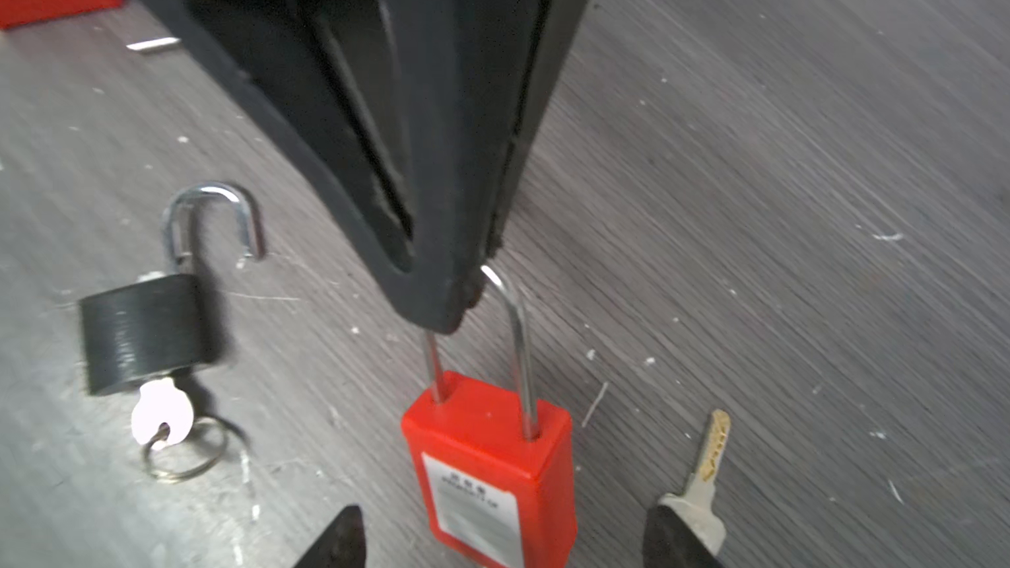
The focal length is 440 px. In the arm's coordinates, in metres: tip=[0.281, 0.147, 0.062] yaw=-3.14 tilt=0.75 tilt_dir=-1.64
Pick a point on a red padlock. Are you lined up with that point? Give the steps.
Red padlock: pixel (492, 485)
Going straight down, the gripper lands at: (503, 519)
Gap right in the image ≈ -0.003 m
Gap up in the image ≈ 0.007 m
Image right, in the arm's axes = (cos(yaw), sin(yaw)) = (cos(-3.14), sin(-3.14)) = (-1.000, -0.002)
Image up, in the arm's axes = (-sin(yaw), cos(yaw)) = (0.002, -1.000)
Move = gap right × image right + gap up × image up = -0.003 × (-1.000, -0.002) + 0.007 × (0.002, -1.000) = (0.003, -0.007) m
Target = tip + move = (0.281, 0.147) + (0.003, -0.007) = (0.284, 0.140) m
Length of the move = √(0.003² + (-0.007)²) = 0.008 m
Lined up (within 0.02 m)? 0.008 < 0.02, so yes
